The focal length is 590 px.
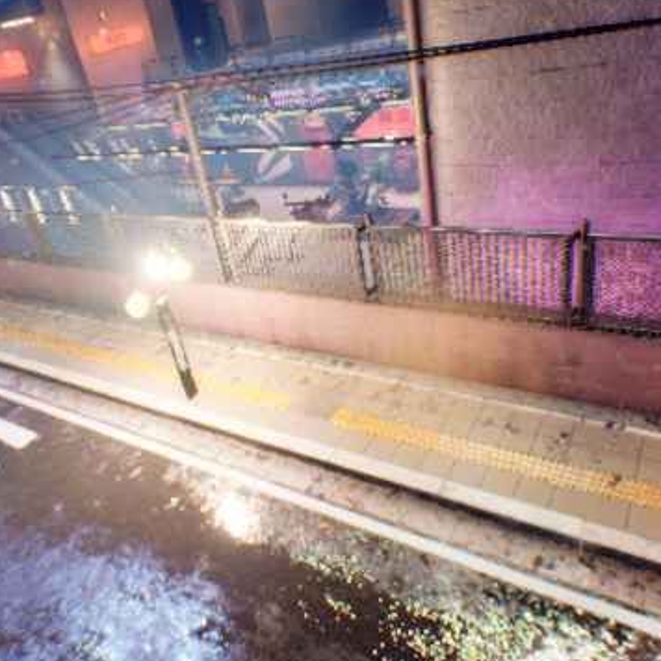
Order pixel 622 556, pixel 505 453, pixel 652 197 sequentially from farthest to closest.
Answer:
1. pixel 652 197
2. pixel 505 453
3. pixel 622 556

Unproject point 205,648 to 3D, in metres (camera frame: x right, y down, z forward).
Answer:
(-1.24, 3.06, 5.78)

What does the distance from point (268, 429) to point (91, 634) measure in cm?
314

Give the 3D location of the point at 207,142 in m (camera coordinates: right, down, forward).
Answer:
(-8.20, -12.37, 37.63)

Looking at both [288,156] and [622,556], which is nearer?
[622,556]

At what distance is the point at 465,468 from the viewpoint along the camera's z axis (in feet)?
23.0

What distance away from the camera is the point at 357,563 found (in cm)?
639

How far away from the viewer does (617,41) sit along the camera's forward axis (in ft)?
22.5

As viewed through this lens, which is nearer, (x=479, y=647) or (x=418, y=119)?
(x=479, y=647)

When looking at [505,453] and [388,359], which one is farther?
[388,359]

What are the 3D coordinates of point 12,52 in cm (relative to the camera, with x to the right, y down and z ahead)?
(-2077, -1809, 3563)

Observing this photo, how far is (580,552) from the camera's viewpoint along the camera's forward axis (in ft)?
20.3

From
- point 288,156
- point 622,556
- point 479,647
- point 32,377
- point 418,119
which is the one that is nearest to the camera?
point 479,647

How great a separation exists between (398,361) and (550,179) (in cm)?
311

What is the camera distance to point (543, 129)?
25.2 ft

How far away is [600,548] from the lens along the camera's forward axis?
6052mm

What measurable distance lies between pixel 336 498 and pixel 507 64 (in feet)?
18.5

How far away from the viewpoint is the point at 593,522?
6225mm

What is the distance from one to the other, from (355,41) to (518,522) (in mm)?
46744

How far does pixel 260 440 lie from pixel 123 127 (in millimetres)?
23020

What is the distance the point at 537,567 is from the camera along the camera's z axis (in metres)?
6.11

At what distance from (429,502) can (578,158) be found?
4564 mm

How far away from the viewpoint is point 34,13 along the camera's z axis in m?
32.2
